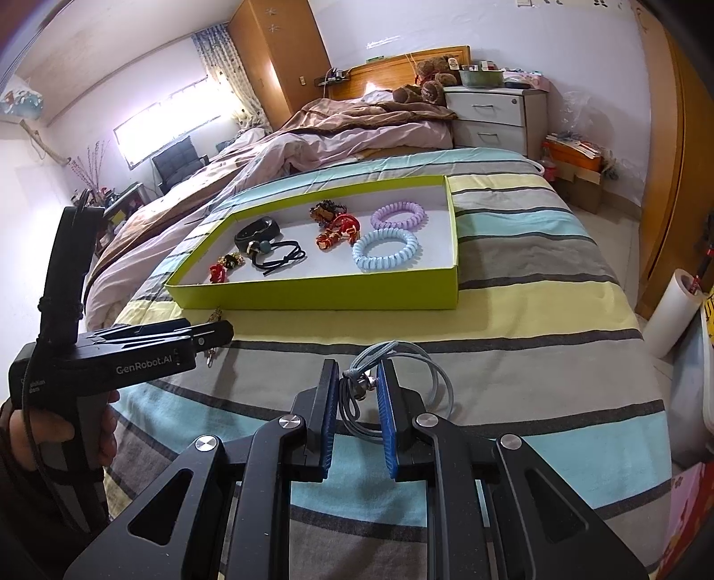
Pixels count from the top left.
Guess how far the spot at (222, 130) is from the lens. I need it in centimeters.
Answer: That's 230 cm.
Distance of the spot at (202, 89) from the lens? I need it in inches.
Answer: Depth: 76 in.
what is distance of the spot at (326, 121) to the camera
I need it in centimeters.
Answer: Roughly 105 cm from the viewpoint.
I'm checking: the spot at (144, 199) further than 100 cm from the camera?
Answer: yes
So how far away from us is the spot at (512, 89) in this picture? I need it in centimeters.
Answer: It's about 75 cm away.
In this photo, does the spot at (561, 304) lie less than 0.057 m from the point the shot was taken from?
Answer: no
